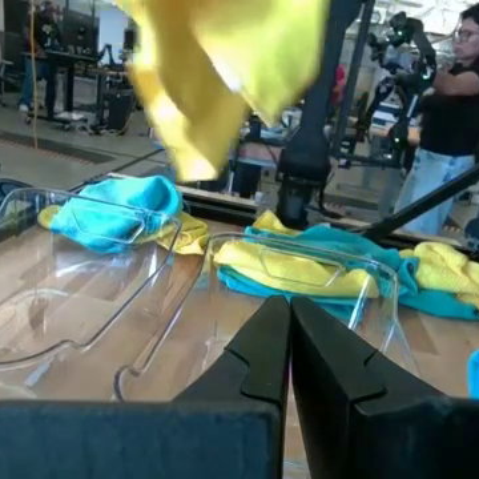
### Sorting detections by x descending, would the teal towel at (x=104, y=226) come before or after an object sitting exactly at the image centre?
After.

### To move the teal towel at (x=104, y=226) toward the middle of the image, do I slide it right or left?
Right.

